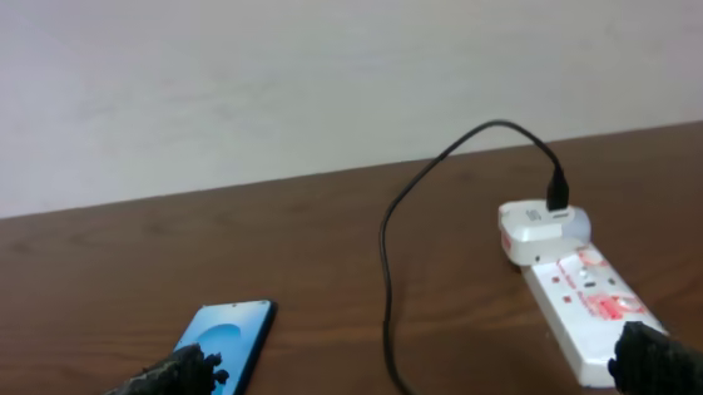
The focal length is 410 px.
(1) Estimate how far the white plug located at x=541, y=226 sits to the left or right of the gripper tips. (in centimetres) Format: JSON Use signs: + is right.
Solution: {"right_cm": 11.6}
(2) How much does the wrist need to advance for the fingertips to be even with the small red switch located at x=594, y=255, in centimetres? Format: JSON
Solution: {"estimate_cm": 22.4}
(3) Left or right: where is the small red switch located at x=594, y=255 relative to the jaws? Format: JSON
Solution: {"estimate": "right"}
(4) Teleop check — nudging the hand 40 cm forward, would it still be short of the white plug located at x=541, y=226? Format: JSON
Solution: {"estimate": false}
